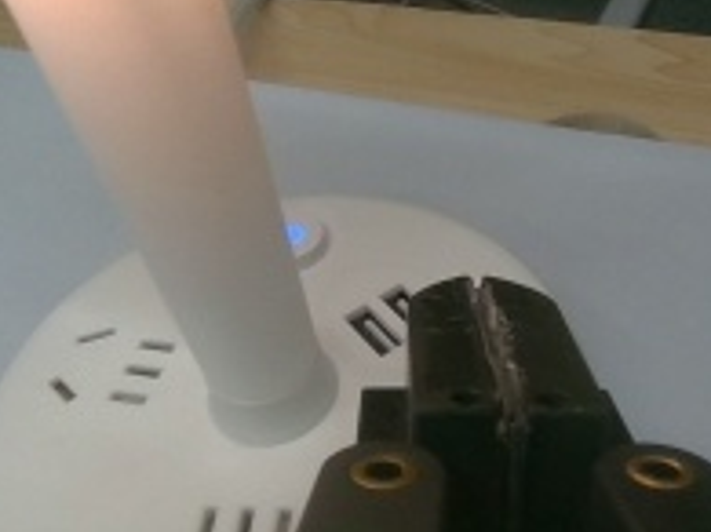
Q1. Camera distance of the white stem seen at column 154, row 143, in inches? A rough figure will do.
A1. 4 in

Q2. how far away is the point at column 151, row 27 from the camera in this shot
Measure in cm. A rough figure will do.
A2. 9 cm

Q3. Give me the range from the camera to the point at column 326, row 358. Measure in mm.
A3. 143 mm

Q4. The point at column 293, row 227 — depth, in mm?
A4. 176 mm

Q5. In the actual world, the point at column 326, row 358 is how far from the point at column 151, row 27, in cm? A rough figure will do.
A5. 7 cm

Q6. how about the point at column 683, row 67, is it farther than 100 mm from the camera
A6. Yes

